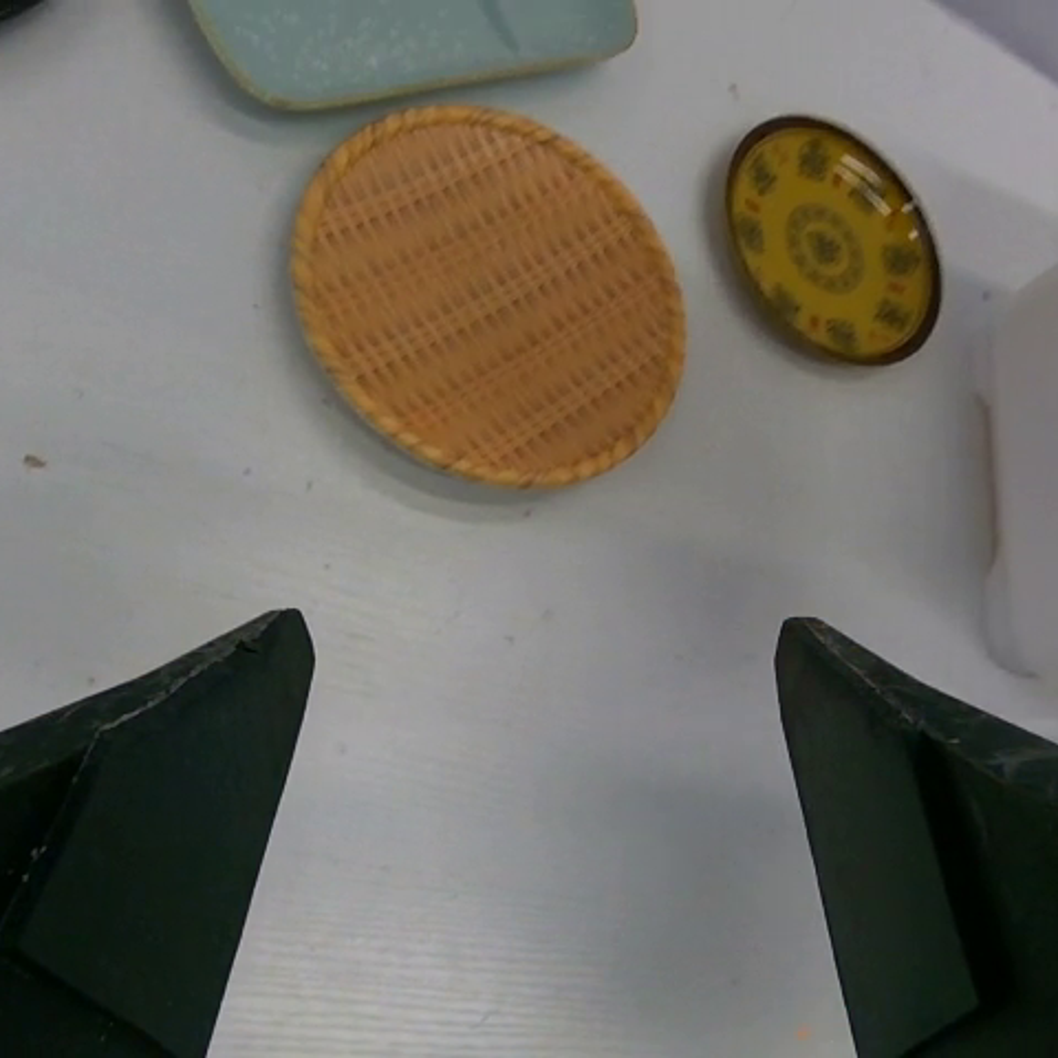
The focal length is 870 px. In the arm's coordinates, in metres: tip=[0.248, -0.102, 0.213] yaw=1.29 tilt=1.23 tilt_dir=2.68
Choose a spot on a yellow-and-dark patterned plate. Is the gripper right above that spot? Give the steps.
Yellow-and-dark patterned plate: pixel (834, 243)
Spot straight below the gripper: (313, 722)
Error right in the picture ≈ 0.259 m
Error up in the picture ≈ 0.277 m
Picture right, in the arm's axes = (cos(yaw), sin(yaw)) = (cos(1.29), sin(1.29)) = (0.277, 0.961)
Picture up, in the arm's axes = (-sin(yaw), cos(yaw)) = (-0.961, 0.277)
Move = error right × picture right + error up × picture up = 0.259 × (0.277, 0.961) + 0.277 × (-0.961, 0.277) = (-0.194, 0.326) m
Goal = tip + move = (0.248, -0.102) + (-0.194, 0.326) = (0.054, 0.224) m
Distance to move = √((-0.194)² + 0.326²) = 0.379 m
Lined up (within 0.02 m)? 0.379 ≥ 0.02, so no
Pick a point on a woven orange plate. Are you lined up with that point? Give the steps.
Woven orange plate: pixel (490, 307)
Spot straight below the gripper: (313, 722)
Error right in the picture ≈ 0.056 m
Error up in the picture ≈ 0.181 m
Picture right, in the arm's axes = (cos(yaw), sin(yaw)) = (cos(1.29), sin(1.29)) = (0.277, 0.961)
Picture up, in the arm's axes = (-sin(yaw), cos(yaw)) = (-0.961, 0.277)
Move = error right × picture right + error up × picture up = 0.056 × (0.277, 0.961) + 0.181 × (-0.961, 0.277) = (-0.158, 0.104) m
Goal = tip + move = (0.248, -0.102) + (-0.158, 0.104) = (0.090, 0.002) m
Distance to move = √((-0.158)² + 0.104²) = 0.189 m
Lined up (within 0.02 m)? 0.189 ≥ 0.02, so no
